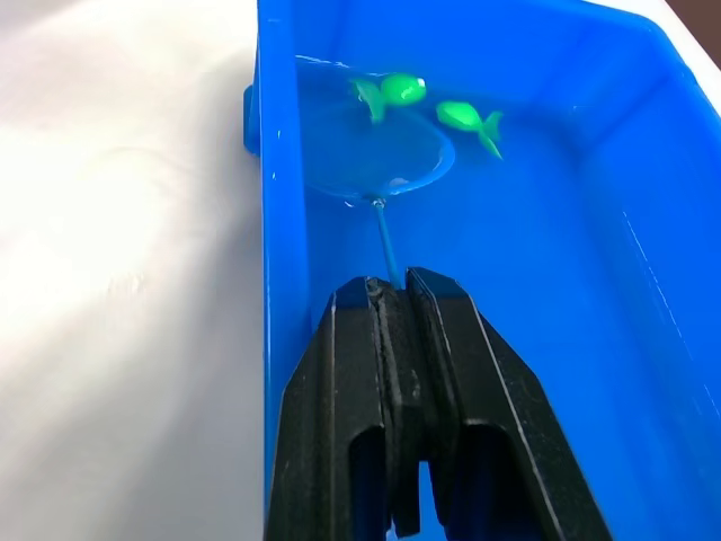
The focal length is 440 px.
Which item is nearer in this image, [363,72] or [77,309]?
[77,309]

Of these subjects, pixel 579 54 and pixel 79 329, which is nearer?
pixel 79 329

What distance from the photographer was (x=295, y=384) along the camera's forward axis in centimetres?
6.1

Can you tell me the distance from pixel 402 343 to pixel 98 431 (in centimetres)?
11.8

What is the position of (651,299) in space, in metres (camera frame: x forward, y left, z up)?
(0.206, -0.137, -0.015)

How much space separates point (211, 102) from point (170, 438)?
15.1 cm

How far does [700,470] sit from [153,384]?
215 millimetres

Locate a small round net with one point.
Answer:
(372,148)

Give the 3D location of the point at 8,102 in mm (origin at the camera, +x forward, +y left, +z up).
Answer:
(180, 146, 68)

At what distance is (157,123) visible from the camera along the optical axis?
196 millimetres

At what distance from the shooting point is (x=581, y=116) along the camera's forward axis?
23.9 cm

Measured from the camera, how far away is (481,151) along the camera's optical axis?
224 millimetres

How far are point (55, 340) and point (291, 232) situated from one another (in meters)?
0.099

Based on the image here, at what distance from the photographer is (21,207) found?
0.530 feet

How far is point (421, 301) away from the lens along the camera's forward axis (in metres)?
0.075

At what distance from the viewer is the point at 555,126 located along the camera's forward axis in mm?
247

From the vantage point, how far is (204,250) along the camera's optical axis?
0.175 metres

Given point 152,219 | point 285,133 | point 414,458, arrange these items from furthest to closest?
point 152,219 → point 285,133 → point 414,458
